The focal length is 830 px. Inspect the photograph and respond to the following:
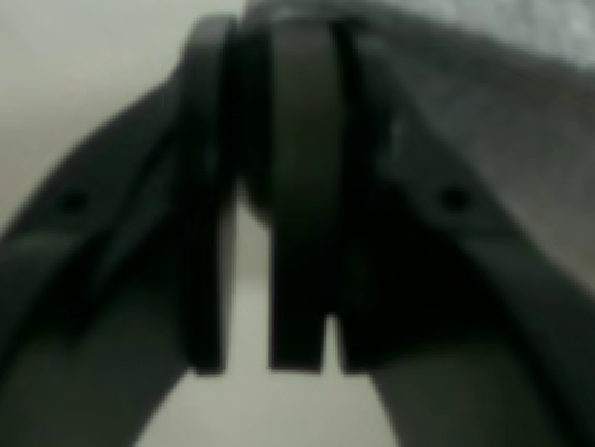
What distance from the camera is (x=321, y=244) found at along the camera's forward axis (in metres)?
0.094

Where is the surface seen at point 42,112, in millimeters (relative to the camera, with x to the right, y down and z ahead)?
(-118, -51, 378)

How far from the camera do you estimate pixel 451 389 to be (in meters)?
0.084

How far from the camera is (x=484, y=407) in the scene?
7.7 cm

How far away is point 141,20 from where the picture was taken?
14.61 inches

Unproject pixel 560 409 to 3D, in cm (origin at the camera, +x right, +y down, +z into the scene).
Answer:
(1.9, 1.4, 6.5)

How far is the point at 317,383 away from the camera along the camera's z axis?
311 mm

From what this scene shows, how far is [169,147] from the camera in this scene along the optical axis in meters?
0.093

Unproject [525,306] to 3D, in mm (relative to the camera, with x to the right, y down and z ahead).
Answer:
(19, 7, 72)

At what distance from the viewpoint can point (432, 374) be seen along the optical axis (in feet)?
0.288

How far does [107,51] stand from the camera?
1.228ft

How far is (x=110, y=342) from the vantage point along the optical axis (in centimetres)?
8.3
